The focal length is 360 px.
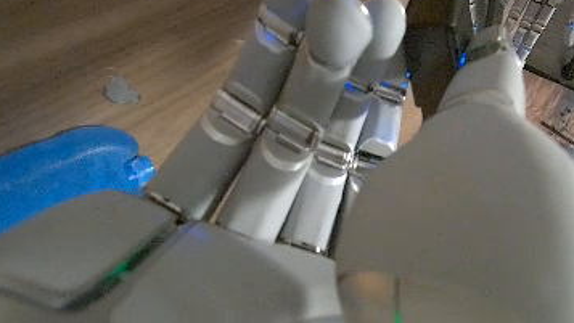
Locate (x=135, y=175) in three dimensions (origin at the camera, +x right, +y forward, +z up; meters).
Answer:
(-0.101, 0.278, -0.009)

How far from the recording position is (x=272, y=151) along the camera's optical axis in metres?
0.098

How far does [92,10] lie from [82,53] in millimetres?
24

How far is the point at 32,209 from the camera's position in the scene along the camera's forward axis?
0.239m

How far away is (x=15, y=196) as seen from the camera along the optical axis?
23.1 centimetres

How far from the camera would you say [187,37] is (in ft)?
0.887

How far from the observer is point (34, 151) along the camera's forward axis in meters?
0.240

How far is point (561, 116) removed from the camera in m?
0.939

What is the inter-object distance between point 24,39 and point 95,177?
79 mm

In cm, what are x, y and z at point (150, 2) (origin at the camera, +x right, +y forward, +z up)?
(-8.1, 24.4, 9.1)

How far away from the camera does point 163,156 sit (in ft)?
1.026

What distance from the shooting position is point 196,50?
0.280 metres

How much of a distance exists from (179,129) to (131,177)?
51mm

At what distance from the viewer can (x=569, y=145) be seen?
2.888 feet

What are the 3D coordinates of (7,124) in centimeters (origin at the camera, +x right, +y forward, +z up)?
(-14.8, 23.3, 1.9)

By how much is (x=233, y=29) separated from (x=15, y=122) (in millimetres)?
142

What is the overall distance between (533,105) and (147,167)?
3.695 ft
